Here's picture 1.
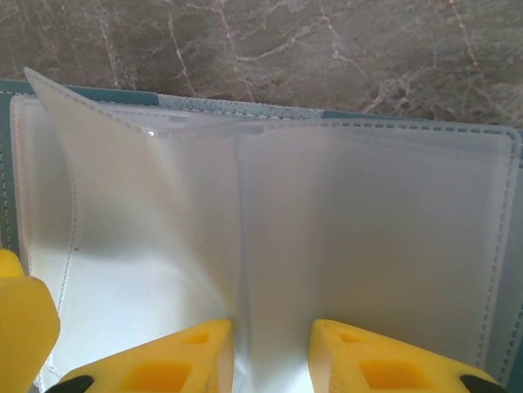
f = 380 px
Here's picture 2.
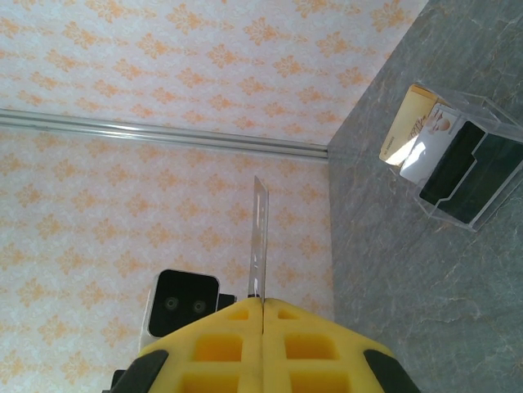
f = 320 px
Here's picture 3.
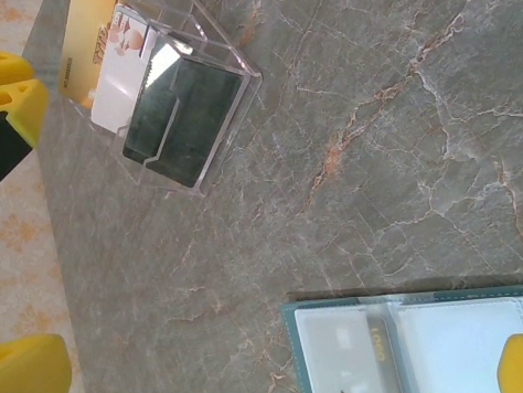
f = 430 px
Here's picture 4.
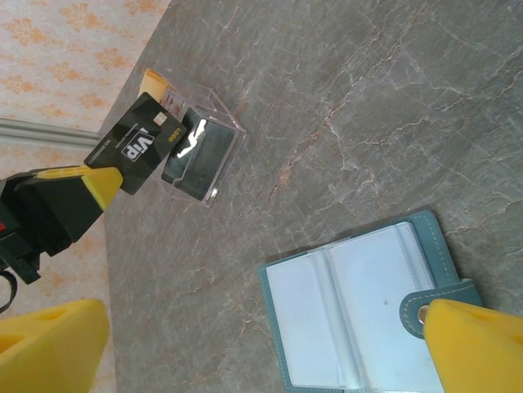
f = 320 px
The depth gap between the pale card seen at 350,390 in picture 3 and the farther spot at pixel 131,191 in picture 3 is 19.7 cm.
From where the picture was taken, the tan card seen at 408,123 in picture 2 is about 35.3 cm away.
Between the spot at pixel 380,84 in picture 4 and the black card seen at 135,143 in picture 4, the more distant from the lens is the black card seen at 135,143 in picture 4.
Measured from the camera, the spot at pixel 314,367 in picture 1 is 8.7 cm away.
